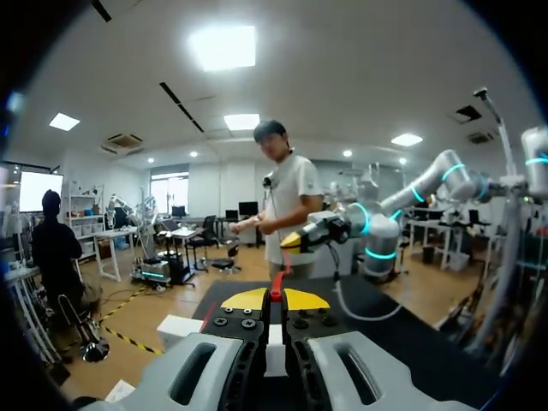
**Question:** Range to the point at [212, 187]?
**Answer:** approx. 192.5 inches

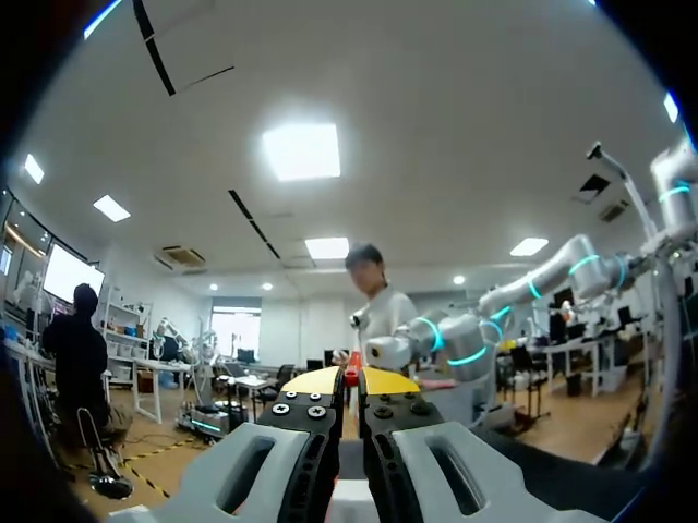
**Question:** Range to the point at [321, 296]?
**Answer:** approx. 204.1 inches

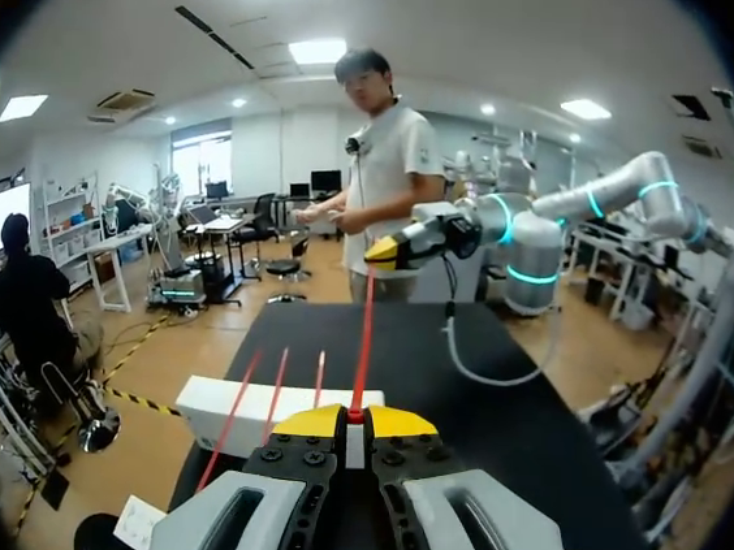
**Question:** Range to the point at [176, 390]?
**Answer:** approx. 50.4 inches

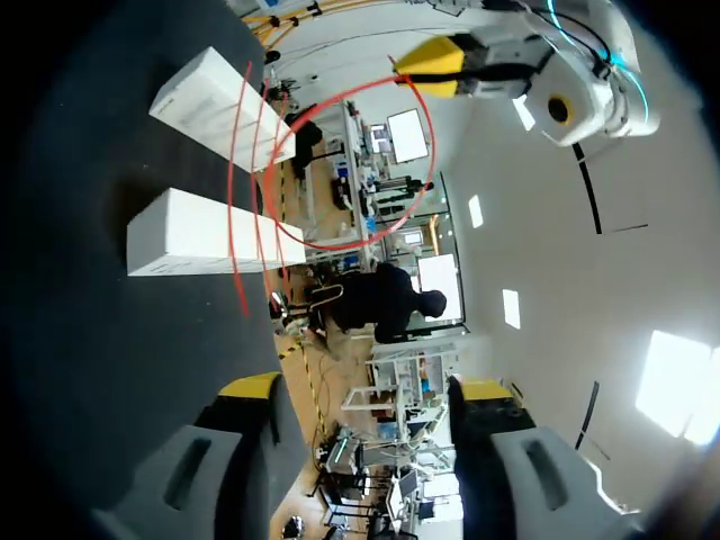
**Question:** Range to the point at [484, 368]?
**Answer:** approx. 165.0 inches

